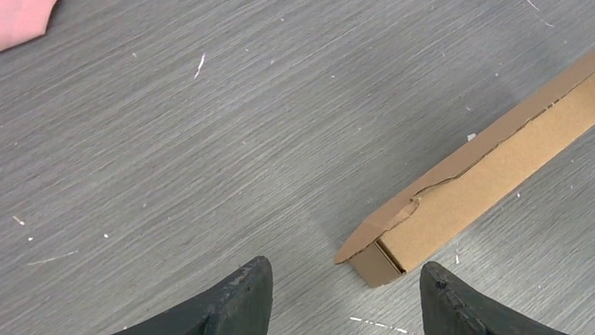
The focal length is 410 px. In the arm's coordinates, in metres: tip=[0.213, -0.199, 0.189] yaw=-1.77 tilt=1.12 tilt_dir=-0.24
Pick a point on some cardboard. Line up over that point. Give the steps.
Cardboard: at (558, 116)
Spot straight below the gripper: (330, 295)
Error right in the picture ≈ 0.113 m
Error up in the picture ≈ 0.083 m
Picture right, in the arm's axes = (cos(yaw), sin(yaw)) = (cos(-1.77), sin(-1.77)) = (-0.198, -0.980)
Picture up, in the arm's axes = (-sin(yaw), cos(yaw)) = (0.980, -0.198)
Move = error right × picture right + error up × picture up = 0.113 × (-0.198, -0.980) + 0.083 × (0.980, -0.198) = (0.059, -0.127) m
Target = tip + move = (0.213, -0.199) + (0.059, -0.127) = (0.272, -0.326) m
Distance to move = √(0.059² + (-0.127)²) = 0.140 m
Lined up to begin with (within 0.02 m)? 0.140 ≥ 0.02, so no
